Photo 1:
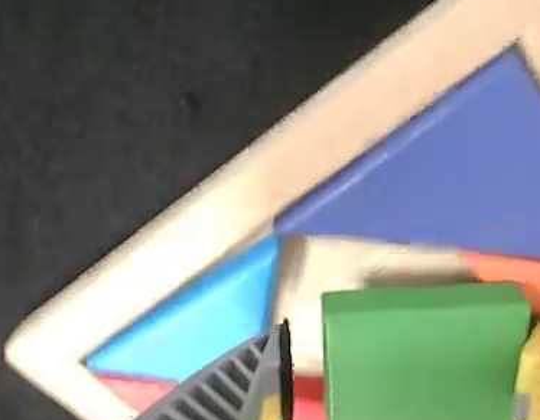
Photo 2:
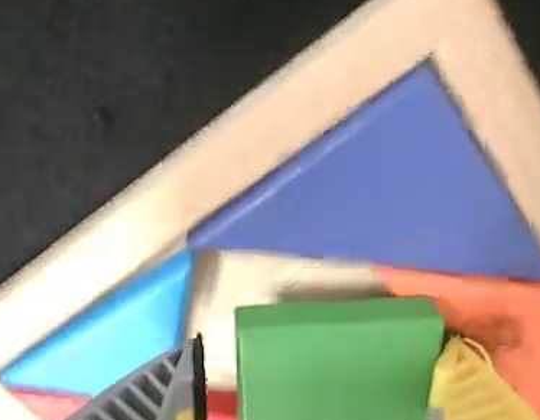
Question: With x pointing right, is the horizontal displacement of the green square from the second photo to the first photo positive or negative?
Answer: Positive.

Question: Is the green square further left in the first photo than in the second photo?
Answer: No.

